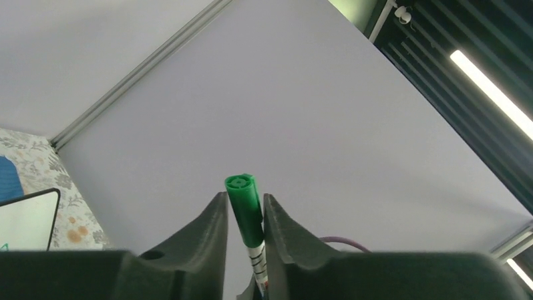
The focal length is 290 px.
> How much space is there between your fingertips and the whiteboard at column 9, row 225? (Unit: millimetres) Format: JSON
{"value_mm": 421}
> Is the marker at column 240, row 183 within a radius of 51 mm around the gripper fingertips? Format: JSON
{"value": true}
